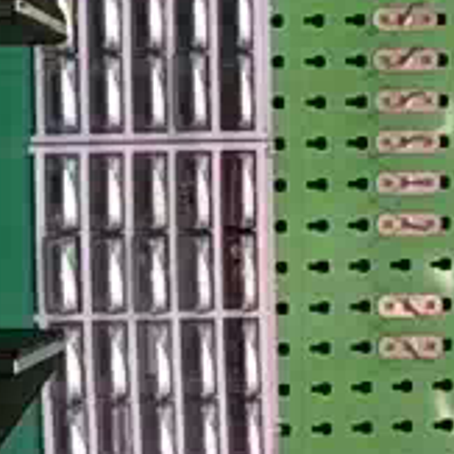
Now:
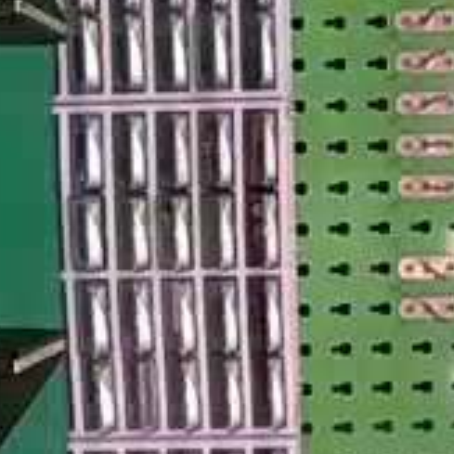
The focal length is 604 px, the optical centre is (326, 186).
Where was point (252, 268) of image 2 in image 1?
[229, 311]
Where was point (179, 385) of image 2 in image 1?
[154, 431]
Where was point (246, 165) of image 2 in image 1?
[224, 207]
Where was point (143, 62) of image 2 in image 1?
[121, 103]
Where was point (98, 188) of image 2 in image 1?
[74, 229]
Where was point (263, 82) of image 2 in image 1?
[242, 123]
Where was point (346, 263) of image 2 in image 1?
[326, 301]
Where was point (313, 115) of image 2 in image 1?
[293, 153]
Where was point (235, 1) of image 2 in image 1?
[214, 43]
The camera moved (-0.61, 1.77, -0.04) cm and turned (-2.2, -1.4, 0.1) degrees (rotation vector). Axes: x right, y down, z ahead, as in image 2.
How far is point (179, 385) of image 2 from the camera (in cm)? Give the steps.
Match in image 1: (154, 431)
Lens distortion: small
Without the rotation = (154, 431) rotated by (2.2, 1.4, -0.1) degrees = (173, 403)
Disparity in y = 403 − 385 = 18 px
Pixels from centre = 403 − 186 = 217 px
Depth = (focal length × move down − pixels from centre × move ahead) ÷ disparity = (604 × 1.77 − 217 × (-0.04)) ÷ 18 = (1069.08 − (-8.68)) ÷ 18 = 1077.76 ÷ 18 = 59.9 cm
